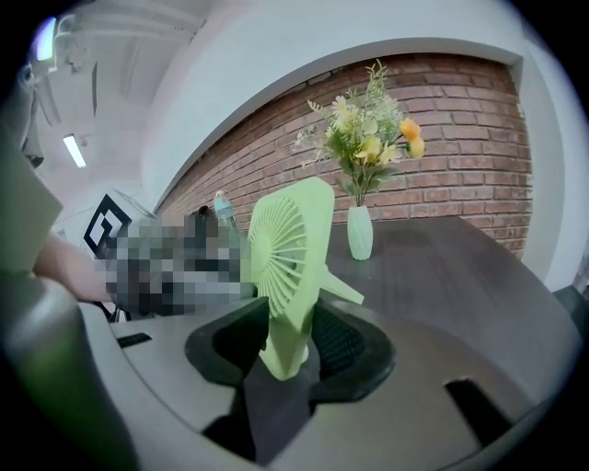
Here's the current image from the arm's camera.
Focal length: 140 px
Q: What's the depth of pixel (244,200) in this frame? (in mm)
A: 901
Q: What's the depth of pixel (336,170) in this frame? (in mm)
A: 562
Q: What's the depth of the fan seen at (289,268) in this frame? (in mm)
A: 102
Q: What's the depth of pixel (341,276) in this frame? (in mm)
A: 275
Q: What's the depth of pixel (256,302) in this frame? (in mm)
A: 92
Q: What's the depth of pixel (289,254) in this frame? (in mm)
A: 104
